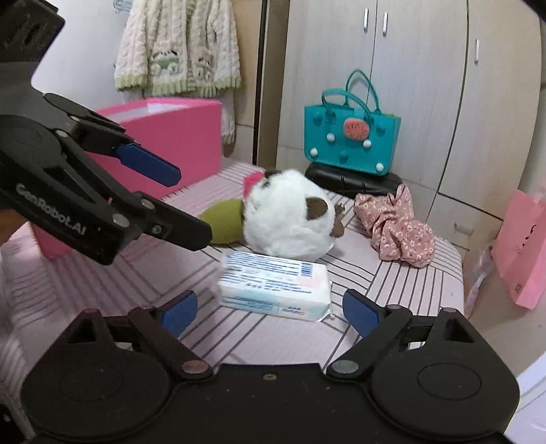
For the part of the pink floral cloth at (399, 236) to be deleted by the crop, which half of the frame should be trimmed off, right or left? right
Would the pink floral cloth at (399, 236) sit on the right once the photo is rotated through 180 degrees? no
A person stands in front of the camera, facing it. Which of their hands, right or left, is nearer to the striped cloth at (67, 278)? right
